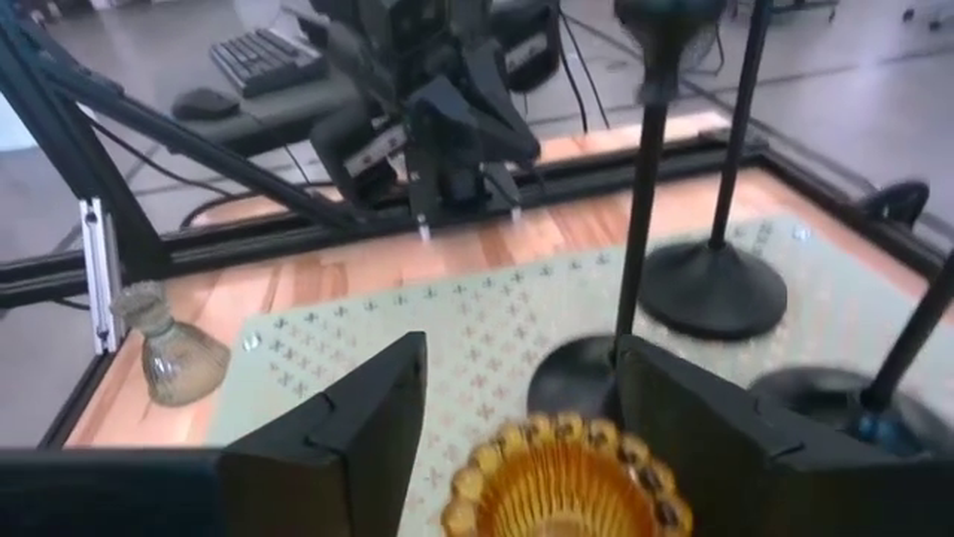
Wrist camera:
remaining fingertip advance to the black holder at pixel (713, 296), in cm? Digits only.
10.2
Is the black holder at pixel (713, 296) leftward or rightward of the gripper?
right
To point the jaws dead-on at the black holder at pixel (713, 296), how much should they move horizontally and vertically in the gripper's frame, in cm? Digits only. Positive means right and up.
9.4, -3.0
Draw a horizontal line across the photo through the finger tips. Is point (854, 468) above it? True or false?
False.
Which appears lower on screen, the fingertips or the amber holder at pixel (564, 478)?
The amber holder at pixel (564, 478).
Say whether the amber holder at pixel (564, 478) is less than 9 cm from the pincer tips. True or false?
True.
